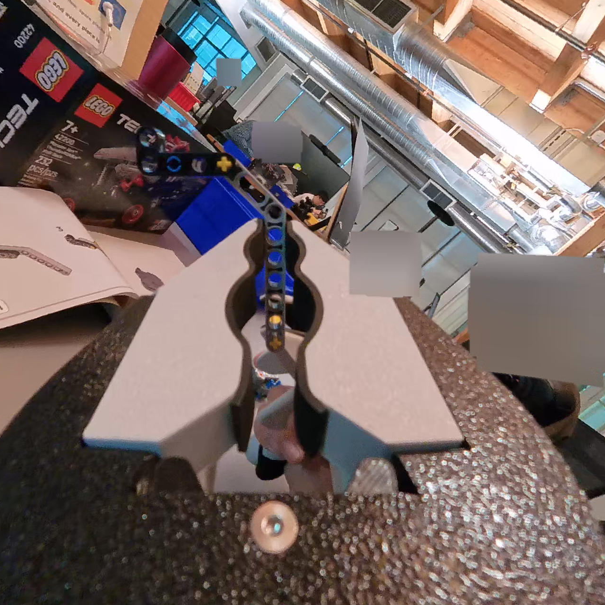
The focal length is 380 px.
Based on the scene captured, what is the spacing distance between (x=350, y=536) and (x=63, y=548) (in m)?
0.036

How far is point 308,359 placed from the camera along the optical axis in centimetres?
8.1

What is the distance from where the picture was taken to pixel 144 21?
1.330ft

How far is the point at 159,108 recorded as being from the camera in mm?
345

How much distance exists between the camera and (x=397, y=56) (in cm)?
376.1

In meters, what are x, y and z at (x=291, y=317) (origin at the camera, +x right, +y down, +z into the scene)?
(-0.006, 0.005, 0.150)

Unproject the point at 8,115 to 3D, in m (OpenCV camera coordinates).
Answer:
(-0.211, -0.134, 0.246)

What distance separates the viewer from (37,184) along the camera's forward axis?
289mm

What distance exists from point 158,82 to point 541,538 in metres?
0.633

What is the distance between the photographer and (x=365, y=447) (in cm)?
6.9

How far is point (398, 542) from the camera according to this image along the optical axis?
5.3 centimetres

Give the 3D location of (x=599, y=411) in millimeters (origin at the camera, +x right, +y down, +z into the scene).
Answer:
(3083, 1102, 4427)

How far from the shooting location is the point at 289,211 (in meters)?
4.284

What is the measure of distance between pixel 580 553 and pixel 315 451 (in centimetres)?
4.2

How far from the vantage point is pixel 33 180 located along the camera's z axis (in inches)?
11.09
